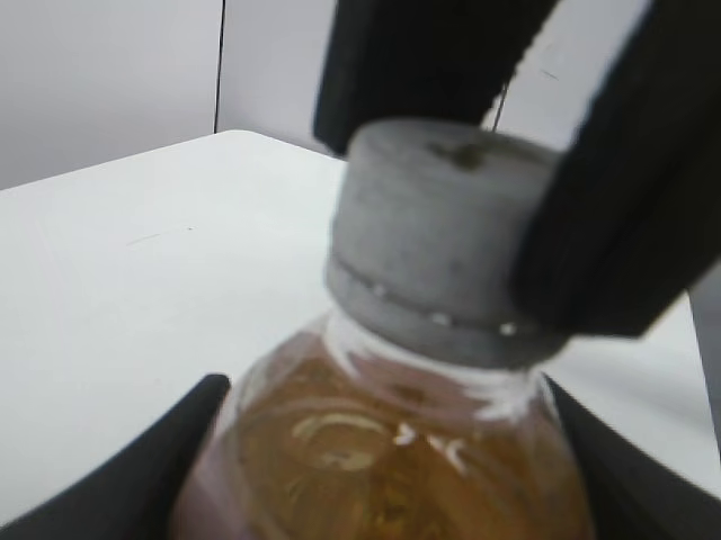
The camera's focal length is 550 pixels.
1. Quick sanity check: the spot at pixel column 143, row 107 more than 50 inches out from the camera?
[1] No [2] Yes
1
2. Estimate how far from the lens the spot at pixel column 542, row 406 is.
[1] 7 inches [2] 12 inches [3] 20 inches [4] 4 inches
4
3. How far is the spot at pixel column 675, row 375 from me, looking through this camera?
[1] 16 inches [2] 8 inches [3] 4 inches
1
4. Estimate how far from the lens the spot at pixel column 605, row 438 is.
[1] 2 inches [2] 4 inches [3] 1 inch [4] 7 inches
2
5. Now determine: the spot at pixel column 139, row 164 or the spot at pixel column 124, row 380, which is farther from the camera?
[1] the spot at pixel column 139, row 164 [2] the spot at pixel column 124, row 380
1
